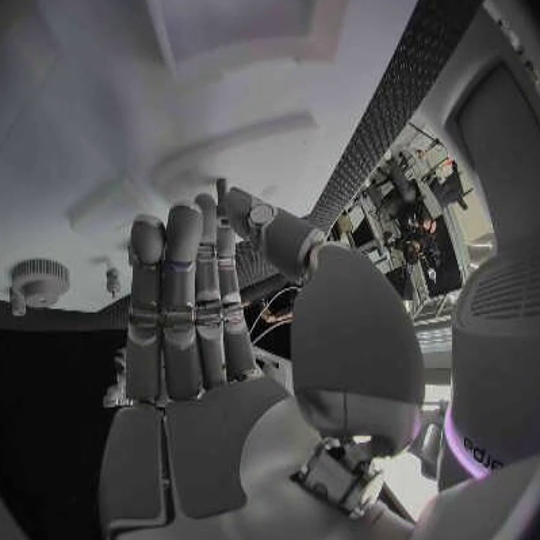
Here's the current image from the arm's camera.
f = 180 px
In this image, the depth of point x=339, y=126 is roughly 0.125 m.
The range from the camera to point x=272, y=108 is 0.091 m.
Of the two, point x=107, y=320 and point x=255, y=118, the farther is point x=107, y=320.
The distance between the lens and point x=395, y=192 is 1.896 m.
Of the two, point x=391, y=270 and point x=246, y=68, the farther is point x=391, y=270.
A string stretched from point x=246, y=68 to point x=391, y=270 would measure 3.303 m.
